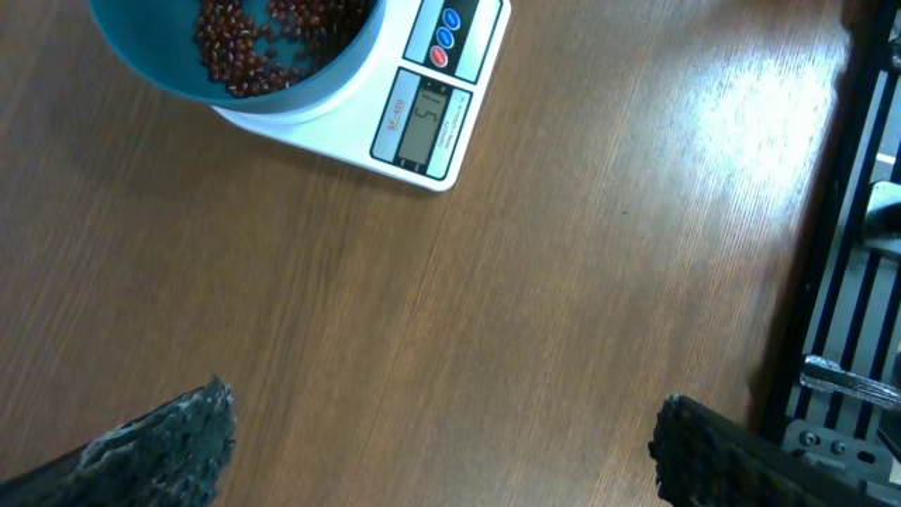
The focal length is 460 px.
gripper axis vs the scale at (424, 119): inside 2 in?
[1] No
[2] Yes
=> [2]
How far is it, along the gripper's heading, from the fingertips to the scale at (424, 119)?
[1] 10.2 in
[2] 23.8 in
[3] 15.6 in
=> [1]
